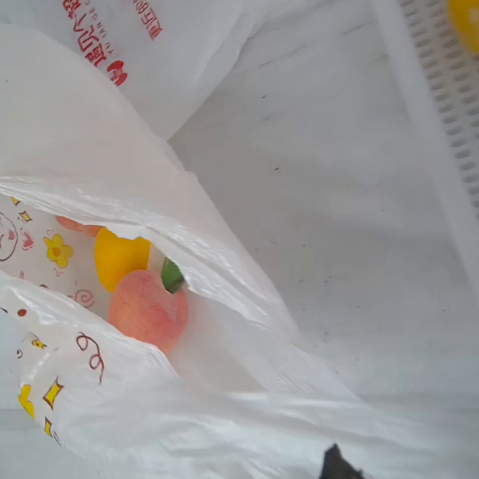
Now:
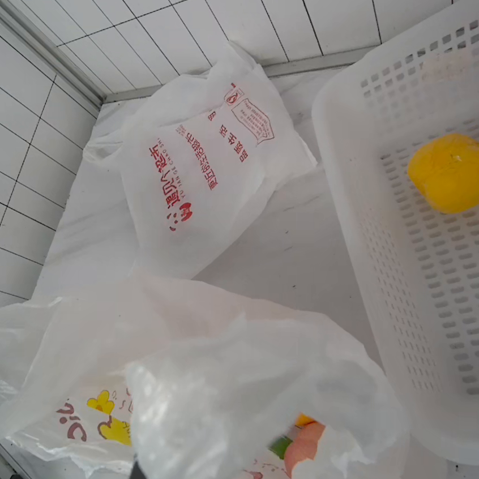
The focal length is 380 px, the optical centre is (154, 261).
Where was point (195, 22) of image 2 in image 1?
out of view
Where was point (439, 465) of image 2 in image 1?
[464, 369]
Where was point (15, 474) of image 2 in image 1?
out of view
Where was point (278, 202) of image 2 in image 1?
[251, 55]
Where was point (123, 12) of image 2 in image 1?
out of view
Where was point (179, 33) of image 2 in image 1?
out of view
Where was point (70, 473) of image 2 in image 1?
out of view
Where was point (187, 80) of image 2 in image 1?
out of view
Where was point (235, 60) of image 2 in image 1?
out of view
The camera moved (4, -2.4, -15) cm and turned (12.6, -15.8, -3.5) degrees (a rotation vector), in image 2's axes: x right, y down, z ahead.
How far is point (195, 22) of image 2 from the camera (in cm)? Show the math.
In image 1: out of view, so can't triangulate
Depth by eye ~ 59.5 cm
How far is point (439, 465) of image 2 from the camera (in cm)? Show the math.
In image 1: (464, 369)
Lens distortion: small, but non-square pixels can throw off triangulation
Depth by eye ~ 33.9 cm
